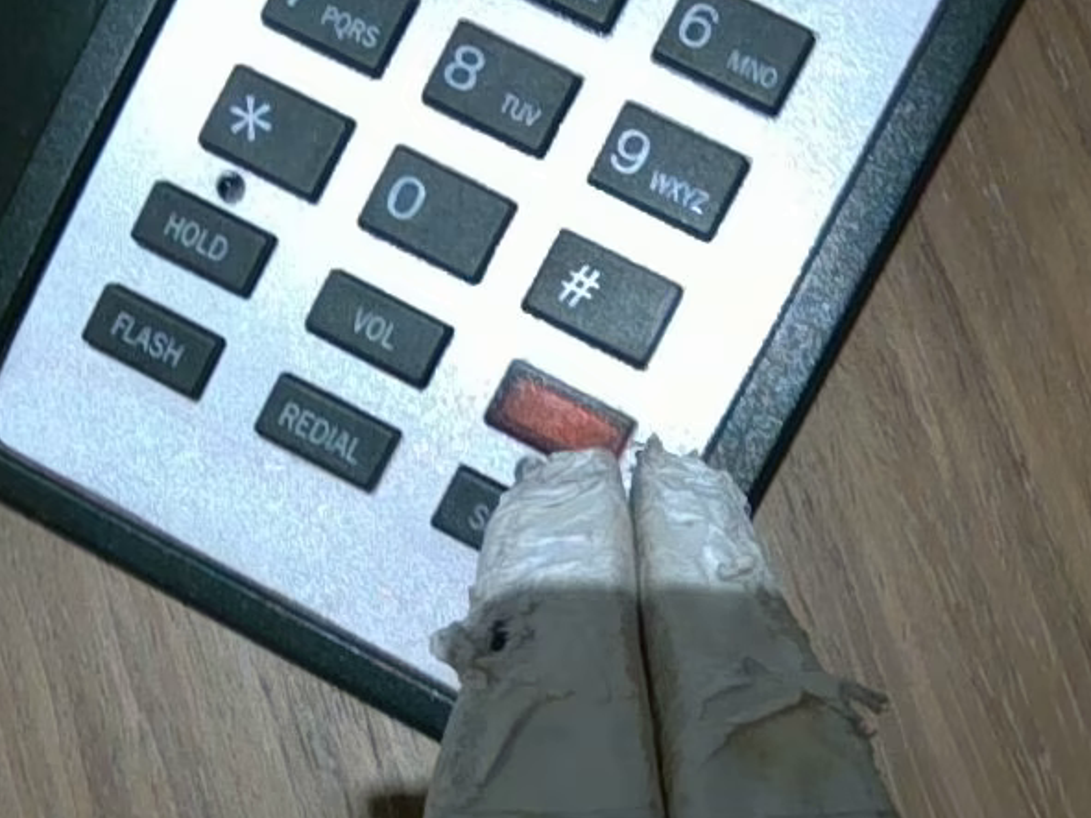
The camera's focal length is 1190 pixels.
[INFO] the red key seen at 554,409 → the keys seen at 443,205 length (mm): 25
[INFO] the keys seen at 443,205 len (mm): 15
